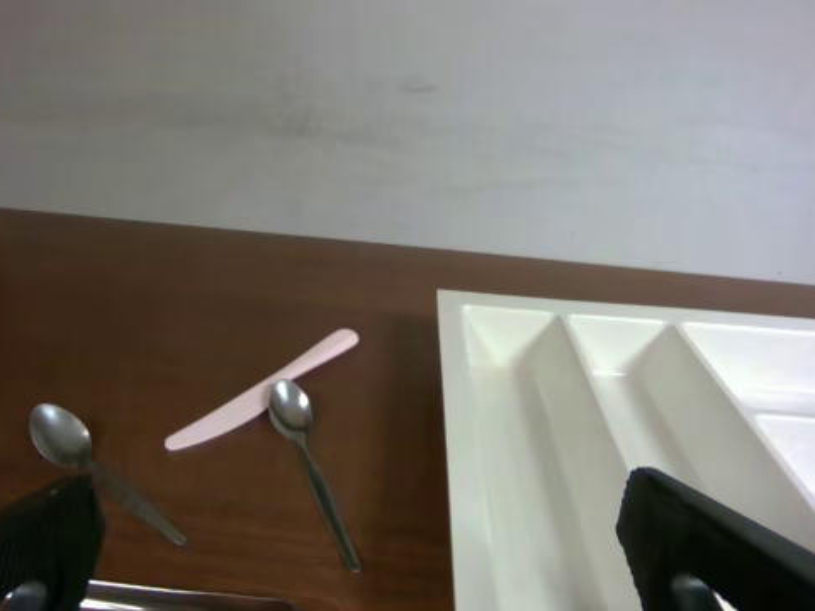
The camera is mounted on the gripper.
Suppose a toy car drives from the large white plastic cutlery tray at pixel 727,426 straight to the photo's right side. Does it have to cross the middle of the photo?
No.
If the goal is to get the large white plastic cutlery tray at pixel 727,426 farther from the photo's vertical midline, should I tap its right or left side?
Left.
